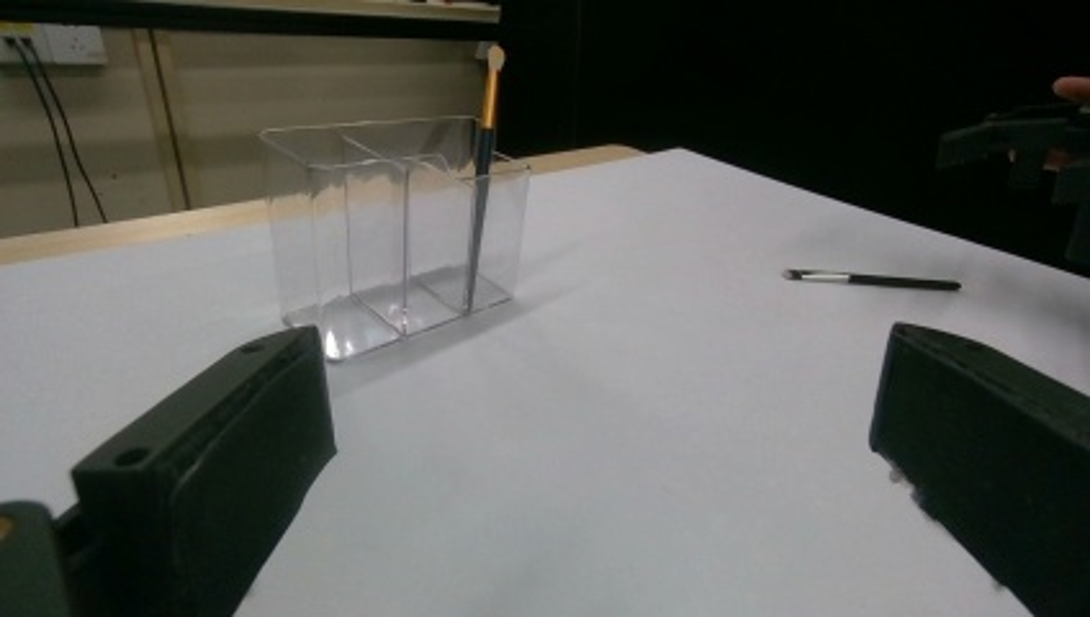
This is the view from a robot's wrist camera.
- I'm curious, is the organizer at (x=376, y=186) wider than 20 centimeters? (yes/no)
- no
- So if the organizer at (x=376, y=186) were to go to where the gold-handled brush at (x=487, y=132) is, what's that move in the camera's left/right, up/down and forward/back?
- right by 4.2 centimeters, up by 4.9 centimeters, forward by 7.9 centimeters
